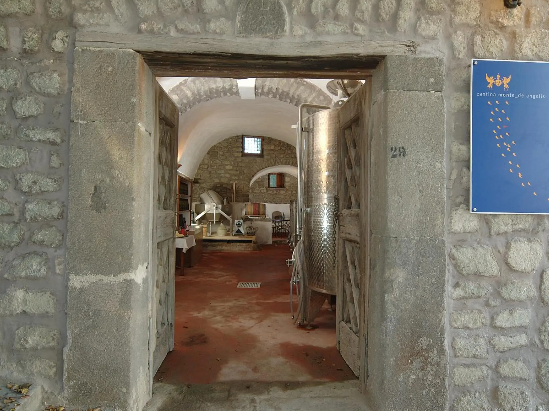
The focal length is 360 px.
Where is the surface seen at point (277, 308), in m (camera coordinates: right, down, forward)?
(0.04, 1.29, 4.53)

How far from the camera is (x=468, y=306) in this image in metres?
2.04

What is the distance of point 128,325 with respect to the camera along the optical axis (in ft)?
6.54

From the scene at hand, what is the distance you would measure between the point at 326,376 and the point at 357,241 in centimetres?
104

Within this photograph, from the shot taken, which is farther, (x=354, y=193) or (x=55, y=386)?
(x=354, y=193)

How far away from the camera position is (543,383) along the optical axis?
6.73ft

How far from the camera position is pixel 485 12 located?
2067mm

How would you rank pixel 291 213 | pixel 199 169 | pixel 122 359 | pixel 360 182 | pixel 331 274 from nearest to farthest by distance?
pixel 122 359, pixel 360 182, pixel 331 274, pixel 291 213, pixel 199 169

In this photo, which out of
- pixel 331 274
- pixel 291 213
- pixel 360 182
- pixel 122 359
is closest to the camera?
pixel 122 359

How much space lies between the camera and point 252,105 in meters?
7.85

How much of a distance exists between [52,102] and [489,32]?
251 centimetres

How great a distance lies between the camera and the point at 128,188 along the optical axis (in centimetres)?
201

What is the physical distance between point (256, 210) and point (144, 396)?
10.4 m

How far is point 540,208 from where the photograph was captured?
2.06 m

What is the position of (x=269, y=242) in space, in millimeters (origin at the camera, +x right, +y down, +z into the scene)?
(-161, 1230, 12034)

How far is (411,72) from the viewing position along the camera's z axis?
2054 mm

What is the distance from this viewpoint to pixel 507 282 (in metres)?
2.04

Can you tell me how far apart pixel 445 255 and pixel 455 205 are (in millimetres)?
286

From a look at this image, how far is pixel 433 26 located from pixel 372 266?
142 centimetres

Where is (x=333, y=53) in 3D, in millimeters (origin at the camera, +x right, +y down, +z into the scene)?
(329, -858, 2042)

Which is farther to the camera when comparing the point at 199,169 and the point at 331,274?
the point at 199,169

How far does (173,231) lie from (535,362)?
2.57 meters

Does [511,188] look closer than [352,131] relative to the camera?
Yes
